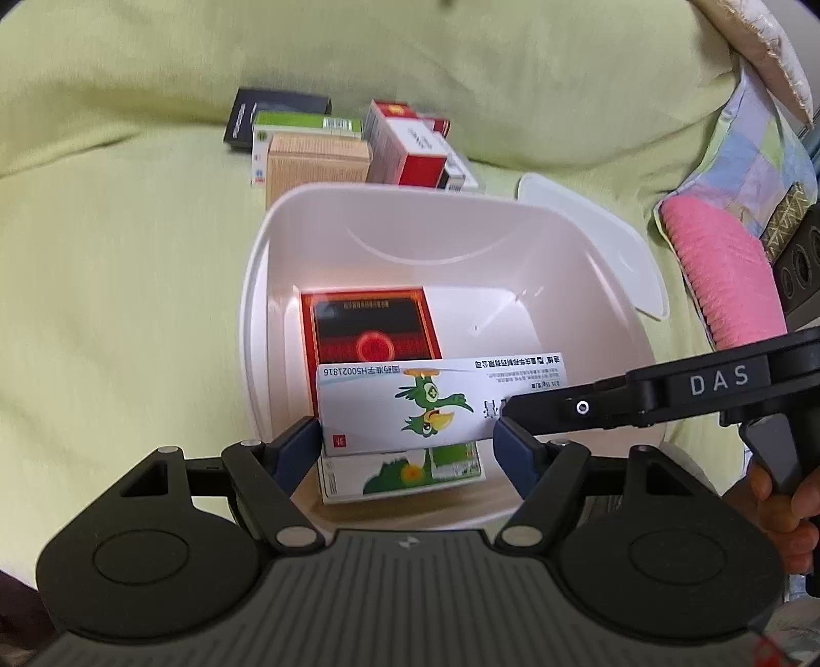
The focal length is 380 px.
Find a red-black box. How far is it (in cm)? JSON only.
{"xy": [370, 329], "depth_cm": 31.7}
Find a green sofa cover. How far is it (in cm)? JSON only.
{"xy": [128, 308], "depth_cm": 29.4}
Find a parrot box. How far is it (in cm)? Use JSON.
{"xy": [410, 406], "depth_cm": 15.8}
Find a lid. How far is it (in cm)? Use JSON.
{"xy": [605, 241], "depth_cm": 54.3}
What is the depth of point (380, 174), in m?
0.384
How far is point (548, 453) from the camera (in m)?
0.104
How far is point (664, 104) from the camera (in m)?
0.449
